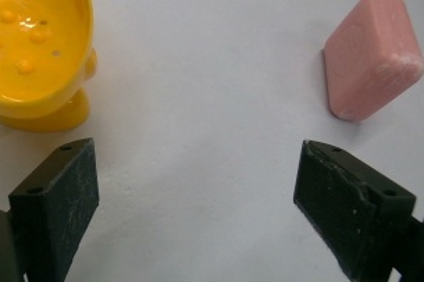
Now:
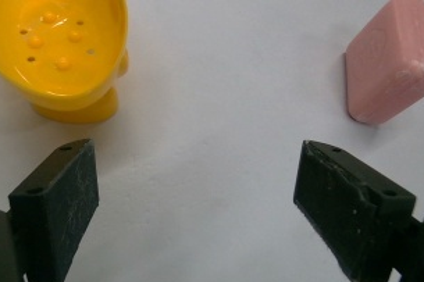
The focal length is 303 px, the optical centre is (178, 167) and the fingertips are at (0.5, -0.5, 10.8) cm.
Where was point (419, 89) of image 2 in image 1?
[399, 83]
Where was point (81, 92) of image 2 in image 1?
[43, 96]
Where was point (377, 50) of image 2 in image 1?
[356, 45]
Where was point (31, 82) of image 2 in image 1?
out of view
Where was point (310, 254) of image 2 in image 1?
[303, 257]
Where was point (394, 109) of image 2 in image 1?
[375, 104]
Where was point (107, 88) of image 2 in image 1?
[74, 91]
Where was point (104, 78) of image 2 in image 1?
[69, 80]
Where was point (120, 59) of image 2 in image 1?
[86, 58]
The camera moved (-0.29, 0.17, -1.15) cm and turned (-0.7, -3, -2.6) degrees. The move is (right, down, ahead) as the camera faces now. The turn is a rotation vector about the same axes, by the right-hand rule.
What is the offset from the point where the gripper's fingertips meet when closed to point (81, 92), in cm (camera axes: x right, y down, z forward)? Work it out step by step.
Match in image 1: (43, 96)
Lens distortion: small
Corrected for the turn = (43, 96) rotated by (0.7, 3, 2.6) degrees = (65, 88)
Parallax in x = 65 - 81 = -16 px
Pixels from centre = 65 - 178 = -113 px
Depth = (focal length * move right - pixels from centre * move ahead) / parallax = (303 * (-0.29) - (-113) * (-1.15)) / (-16) = (-87.87 - 129.95) / (-16) = -217.82 / (-16) = 13.6 cm
Right of the camera = (x - centre x) * depth / focal length = (81 - 178) * 13.6 / 303 = -4.4 cm
Down from the camera = (y - centre y) * depth / focal length = (92 - 167) * 13.6 / 303 = -3.4 cm
Offset = (right, down, depth) - fingertips = (-4.4, -3.4, 13.6) - (0.5, -0.5, 10.8) = (-4.9, -2.9, 2.8) cm
Would closing now pinch that exact spot? no
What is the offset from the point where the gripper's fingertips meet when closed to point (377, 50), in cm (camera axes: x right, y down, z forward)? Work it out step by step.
Match in image 1: (356, 45)
Lens distortion: small
Corrected for the turn = (356, 45) rotated by (0.7, 3, 2.6) degrees = (385, 45)
Parallax in x = 385 - 377 = 8 px, too small to triangulate
Depth: about 20.1 cm
Right of the camera: about 13.4 cm
Down from the camera: about -7.8 cm
Offset = (right, down, depth) - fingertips = (13.4, -7.8, 20.1) - (0.5, -0.5, 10.8) = (12.9, -7.3, 9.3) cm
Would closing now pinch that exact spot? no
